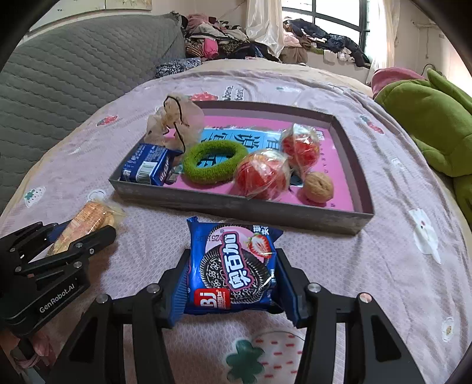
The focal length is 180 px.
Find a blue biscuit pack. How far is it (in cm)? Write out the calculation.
Position in the image: (232, 268)
Endpoints: (189, 265), (275, 267)
Size in pixels = √((275 − 189)² + (267 − 265)²) = 86 px
Real size ≈ 4.9 cm
Depth = focal length × real size ÷ size in pixels = 180 × 4.9 ÷ 86 = 10.3 cm
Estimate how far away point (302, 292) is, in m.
0.07
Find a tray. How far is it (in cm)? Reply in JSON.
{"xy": [346, 214], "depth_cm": 14.2}
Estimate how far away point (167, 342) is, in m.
0.10
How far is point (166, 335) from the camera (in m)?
0.11
